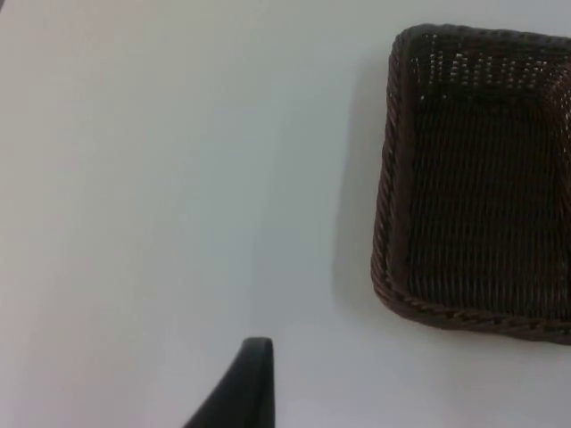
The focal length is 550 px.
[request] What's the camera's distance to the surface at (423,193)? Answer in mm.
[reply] 485 mm
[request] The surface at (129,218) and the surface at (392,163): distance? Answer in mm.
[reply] 224 mm
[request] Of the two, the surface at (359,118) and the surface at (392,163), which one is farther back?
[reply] the surface at (359,118)
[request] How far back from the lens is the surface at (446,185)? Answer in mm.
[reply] 489 mm
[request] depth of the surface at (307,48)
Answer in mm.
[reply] 584 mm
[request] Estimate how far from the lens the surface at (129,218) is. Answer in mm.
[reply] 468 mm
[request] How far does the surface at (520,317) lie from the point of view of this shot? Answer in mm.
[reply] 366 mm
